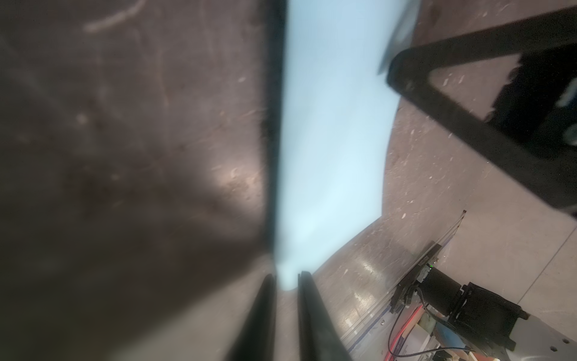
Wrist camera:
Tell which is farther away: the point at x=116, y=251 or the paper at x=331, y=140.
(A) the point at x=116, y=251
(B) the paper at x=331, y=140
B
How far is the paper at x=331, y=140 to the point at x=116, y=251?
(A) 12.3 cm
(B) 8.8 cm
B
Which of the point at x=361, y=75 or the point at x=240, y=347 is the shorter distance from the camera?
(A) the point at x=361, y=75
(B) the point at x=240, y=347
B
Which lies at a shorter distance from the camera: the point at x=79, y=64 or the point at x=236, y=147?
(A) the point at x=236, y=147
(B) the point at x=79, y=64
B
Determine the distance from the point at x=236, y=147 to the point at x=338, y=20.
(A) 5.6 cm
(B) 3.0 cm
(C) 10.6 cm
A
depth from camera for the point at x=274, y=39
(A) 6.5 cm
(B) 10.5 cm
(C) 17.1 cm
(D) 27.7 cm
A
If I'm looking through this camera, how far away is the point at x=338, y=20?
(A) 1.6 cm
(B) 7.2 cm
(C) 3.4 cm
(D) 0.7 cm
B
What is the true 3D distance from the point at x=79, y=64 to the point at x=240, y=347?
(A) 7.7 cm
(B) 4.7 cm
A
